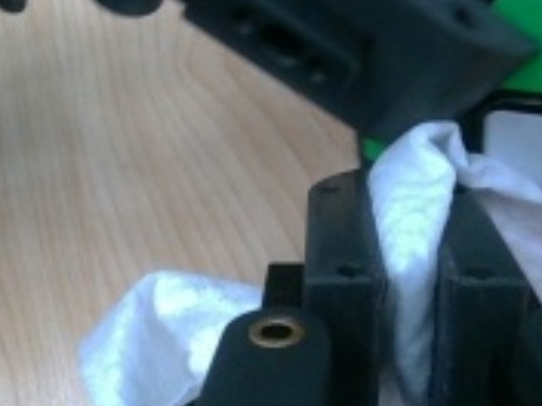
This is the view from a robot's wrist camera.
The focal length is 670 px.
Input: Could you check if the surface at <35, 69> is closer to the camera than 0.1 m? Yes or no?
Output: No.
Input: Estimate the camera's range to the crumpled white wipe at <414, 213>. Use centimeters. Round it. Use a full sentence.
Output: Seen from the camera, the crumpled white wipe at <414, 213> lies at a depth of 10 cm.
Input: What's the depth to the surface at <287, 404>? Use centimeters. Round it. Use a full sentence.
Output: Measured from the camera, the surface at <287, 404> is 7 cm away.
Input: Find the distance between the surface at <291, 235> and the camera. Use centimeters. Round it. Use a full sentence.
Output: The camera sees the surface at <291, 235> at a depth of 21 cm.
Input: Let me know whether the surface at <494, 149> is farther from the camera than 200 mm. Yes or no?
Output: No.
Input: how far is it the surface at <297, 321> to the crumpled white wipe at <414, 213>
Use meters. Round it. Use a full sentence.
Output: As the crow flies, the surface at <297, 321> to the crumpled white wipe at <414, 213> is 0.03 m.
